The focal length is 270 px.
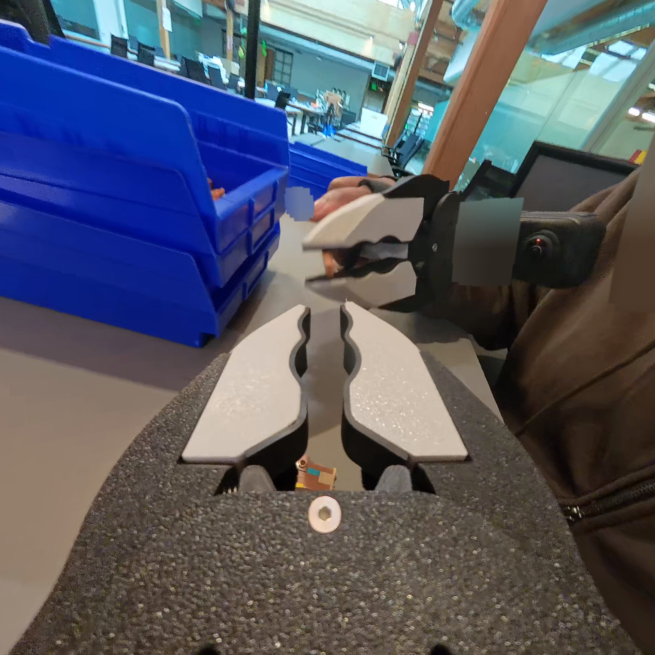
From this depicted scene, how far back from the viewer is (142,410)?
197 millimetres

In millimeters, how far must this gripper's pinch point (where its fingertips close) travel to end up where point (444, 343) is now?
266

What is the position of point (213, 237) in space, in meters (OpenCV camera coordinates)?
(-0.073, -0.058, 0.177)

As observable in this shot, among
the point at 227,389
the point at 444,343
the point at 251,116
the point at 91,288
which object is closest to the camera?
the point at 227,389

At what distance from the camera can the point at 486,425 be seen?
2.76 inches

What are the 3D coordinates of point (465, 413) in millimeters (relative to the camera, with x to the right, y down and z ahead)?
(37, 23, 73)

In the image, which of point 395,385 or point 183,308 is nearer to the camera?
point 395,385

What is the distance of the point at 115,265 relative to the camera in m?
0.195

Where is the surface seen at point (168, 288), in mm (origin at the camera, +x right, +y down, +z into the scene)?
(-118, -29, 203)

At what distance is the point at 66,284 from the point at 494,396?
1.455 feet

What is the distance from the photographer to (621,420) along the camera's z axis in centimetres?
19.5

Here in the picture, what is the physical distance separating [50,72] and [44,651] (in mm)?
208

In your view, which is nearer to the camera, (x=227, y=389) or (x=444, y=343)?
(x=227, y=389)

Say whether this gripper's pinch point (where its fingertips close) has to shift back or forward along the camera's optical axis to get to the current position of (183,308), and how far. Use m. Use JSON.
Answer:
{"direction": "forward", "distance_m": 0.072}

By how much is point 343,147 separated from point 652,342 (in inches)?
103.06

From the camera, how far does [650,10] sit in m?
2.526

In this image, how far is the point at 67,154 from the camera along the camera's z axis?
0.502 feet

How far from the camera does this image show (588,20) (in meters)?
3.130

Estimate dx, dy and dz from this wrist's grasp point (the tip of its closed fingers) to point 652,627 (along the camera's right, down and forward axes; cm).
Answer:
(17.5, 17.0, 0.3)

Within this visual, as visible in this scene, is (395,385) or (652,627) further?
(652,627)

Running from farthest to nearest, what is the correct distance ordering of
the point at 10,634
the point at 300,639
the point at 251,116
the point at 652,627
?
the point at 251,116
the point at 652,627
the point at 10,634
the point at 300,639

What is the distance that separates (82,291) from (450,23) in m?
7.343

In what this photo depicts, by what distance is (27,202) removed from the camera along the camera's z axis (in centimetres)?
17.6

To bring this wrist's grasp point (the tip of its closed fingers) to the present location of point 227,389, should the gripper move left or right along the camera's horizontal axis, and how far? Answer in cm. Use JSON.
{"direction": "left", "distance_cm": 2.8}

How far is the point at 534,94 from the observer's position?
11.500ft

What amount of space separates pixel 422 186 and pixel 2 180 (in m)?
0.260

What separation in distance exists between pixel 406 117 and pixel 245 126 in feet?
19.168
